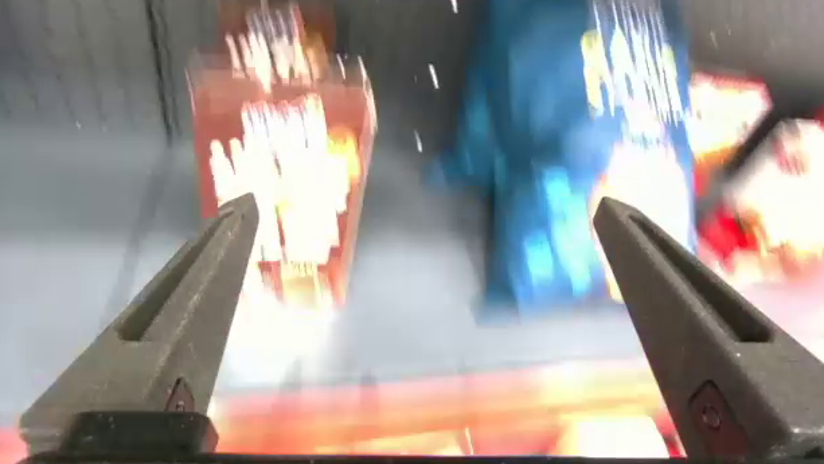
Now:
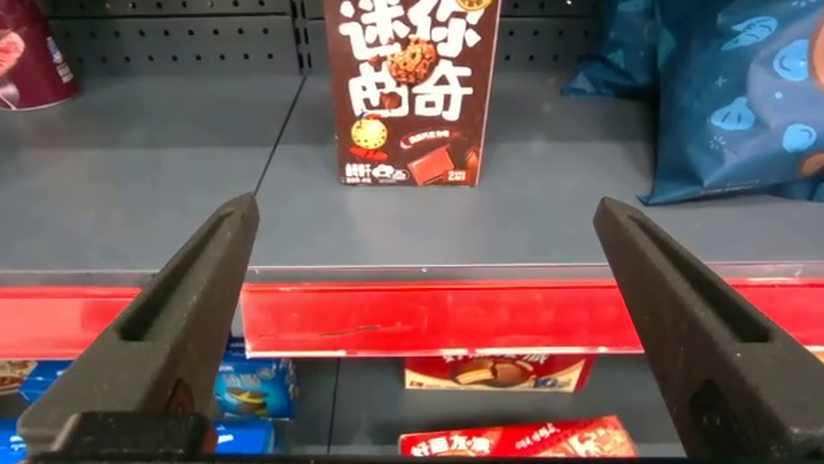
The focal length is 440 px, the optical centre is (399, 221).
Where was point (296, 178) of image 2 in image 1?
hidden
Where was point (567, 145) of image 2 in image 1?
[424, 243]
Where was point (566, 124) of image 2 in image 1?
[424, 218]
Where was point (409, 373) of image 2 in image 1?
hidden
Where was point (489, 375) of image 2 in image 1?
hidden
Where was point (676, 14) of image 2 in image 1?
[511, 145]
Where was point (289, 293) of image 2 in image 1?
hidden
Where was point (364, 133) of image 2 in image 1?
hidden
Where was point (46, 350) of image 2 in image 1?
out of view
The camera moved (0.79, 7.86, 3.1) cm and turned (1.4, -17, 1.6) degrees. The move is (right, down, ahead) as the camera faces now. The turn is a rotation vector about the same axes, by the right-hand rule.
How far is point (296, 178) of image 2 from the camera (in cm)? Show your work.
In image 1: hidden, so can't triangulate
Depth by eye ≈ 28.9 cm
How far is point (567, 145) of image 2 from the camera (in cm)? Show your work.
In image 1: (424, 243)
Lens distortion: small
With the camera's turn undone = (424, 243) rotated by (-1.4, 17, -1.6) degrees = (562, 253)
Shift in y = 253 − 145 = 108 px
Pixels from centre = 253 − 221 = 32 px
Depth = (focal length × move down − pixels from centre × move ahead) ÷ shift = (440 × 7.86 − 32 × 3.1) ÷ 108 = (3458.4 − 99.2) ÷ 108 = 3359.2 ÷ 108 = 31.1 cm
